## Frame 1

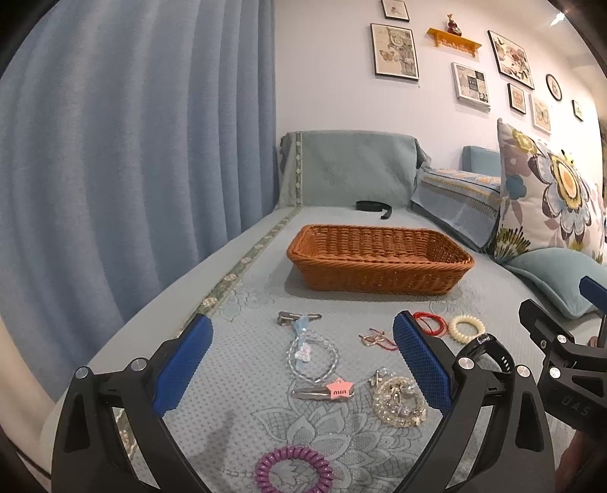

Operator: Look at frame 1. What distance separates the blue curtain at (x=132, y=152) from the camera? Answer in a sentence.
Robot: By my estimate, the blue curtain at (x=132, y=152) is 34.3cm from the camera.
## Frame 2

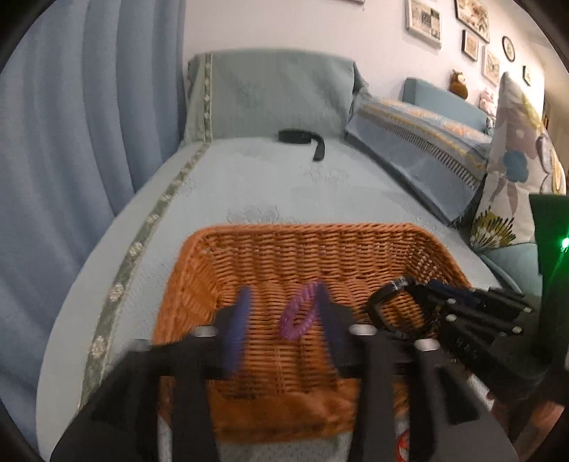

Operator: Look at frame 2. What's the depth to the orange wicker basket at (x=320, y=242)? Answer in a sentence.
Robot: The depth of the orange wicker basket at (x=320, y=242) is 23.3cm.
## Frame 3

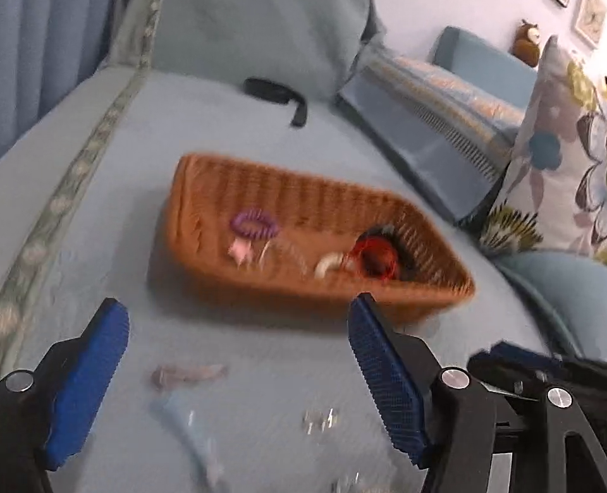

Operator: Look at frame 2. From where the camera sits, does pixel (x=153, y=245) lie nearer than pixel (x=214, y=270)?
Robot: No.
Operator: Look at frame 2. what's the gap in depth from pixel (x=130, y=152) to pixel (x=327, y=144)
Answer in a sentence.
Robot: Along the optical axis, pixel (x=327, y=144) is offset behind pixel (x=130, y=152) by 29.8cm.
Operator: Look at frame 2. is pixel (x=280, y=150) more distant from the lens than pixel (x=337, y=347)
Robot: Yes.
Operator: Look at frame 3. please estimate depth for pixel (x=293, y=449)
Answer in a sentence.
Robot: Relative to the camera, pixel (x=293, y=449) sits at a depth of 23.6cm.
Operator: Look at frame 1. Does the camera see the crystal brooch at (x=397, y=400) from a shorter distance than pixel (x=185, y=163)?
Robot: Yes.
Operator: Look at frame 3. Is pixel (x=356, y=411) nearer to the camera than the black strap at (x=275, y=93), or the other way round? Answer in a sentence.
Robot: Of the two, the black strap at (x=275, y=93) and pixel (x=356, y=411), the one nearest the camera is pixel (x=356, y=411).
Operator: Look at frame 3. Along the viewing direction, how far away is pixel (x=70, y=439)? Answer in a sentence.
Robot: Pixel (x=70, y=439) is at a depth of 6.5cm.
